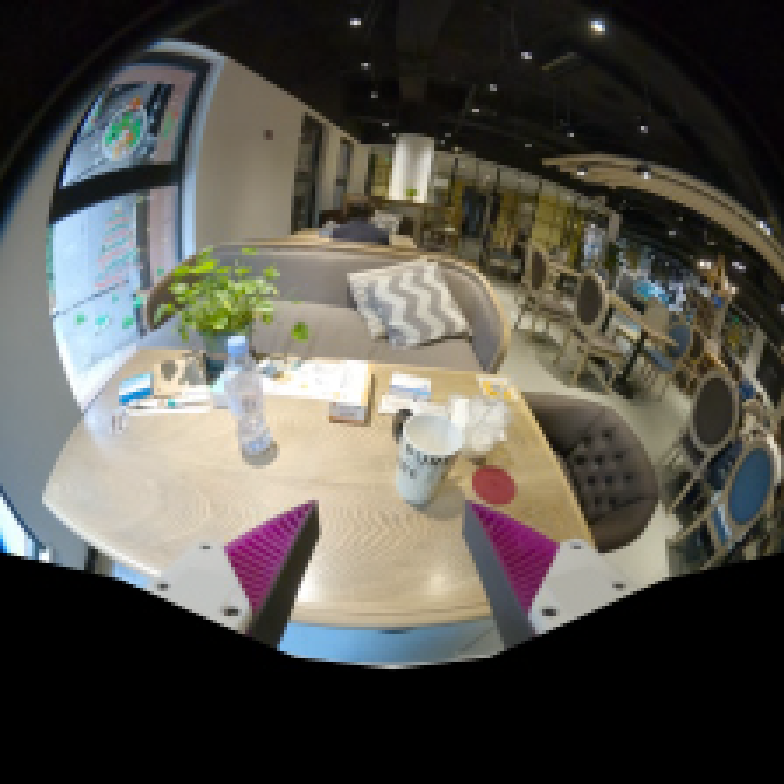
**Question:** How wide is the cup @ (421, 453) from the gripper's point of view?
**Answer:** I'd say 3.1 inches.

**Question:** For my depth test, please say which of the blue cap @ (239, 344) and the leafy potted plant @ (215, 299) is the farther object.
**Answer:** The leafy potted plant is deeper.

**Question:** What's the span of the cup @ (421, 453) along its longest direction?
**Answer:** Looks like 5.2 inches.

